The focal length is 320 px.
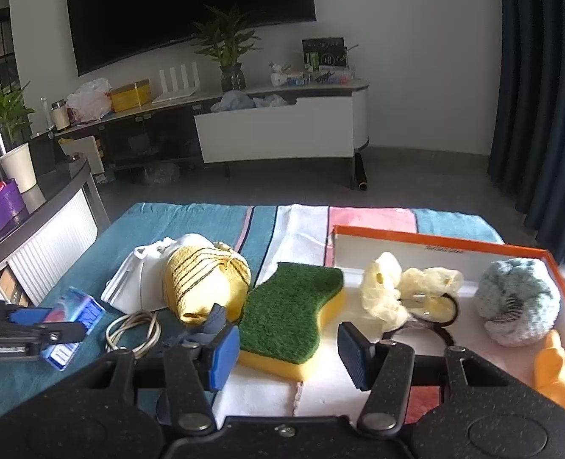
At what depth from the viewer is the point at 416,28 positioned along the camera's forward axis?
1145 mm

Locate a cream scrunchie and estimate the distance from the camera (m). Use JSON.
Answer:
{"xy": [395, 292], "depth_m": 0.225}

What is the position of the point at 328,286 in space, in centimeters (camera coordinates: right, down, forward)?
(3.7, 4.5, 24.8)

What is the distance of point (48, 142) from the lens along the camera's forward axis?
63.4 centimetres

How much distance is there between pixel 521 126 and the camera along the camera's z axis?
3.179ft

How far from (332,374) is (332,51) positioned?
1367mm

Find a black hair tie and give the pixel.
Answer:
(448, 313)

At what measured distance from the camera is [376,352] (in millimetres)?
94

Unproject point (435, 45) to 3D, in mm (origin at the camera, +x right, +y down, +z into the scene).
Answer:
(699, -873, 1165)

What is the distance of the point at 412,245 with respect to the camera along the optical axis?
10.84 inches

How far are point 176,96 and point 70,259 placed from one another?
1.025 meters

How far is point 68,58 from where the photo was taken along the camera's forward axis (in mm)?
1432

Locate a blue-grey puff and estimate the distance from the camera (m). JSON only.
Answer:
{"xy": [518, 301], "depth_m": 0.187}

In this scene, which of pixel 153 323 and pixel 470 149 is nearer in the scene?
pixel 153 323

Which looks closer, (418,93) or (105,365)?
(105,365)

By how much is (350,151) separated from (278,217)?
0.817 m

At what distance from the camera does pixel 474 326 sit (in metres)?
0.220

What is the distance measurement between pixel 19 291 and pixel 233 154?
2.968 ft

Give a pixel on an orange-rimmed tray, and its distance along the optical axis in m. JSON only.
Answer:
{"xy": [433, 239], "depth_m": 0.269}

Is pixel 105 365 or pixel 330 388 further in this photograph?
pixel 330 388

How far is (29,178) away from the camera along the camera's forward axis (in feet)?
1.863
